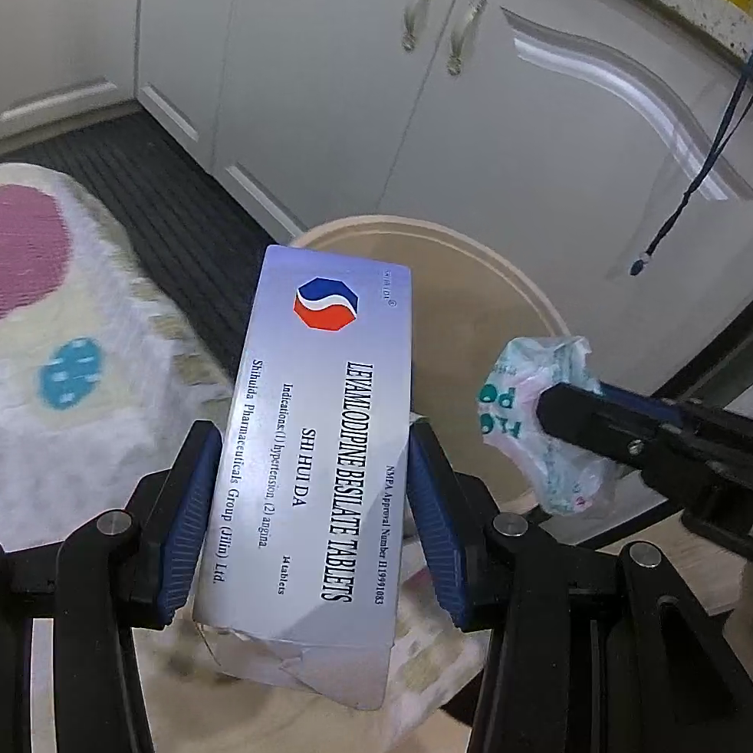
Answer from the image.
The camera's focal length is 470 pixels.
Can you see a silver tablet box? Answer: yes
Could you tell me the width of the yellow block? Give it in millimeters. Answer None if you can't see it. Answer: None
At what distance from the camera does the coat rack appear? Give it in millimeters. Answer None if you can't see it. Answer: None
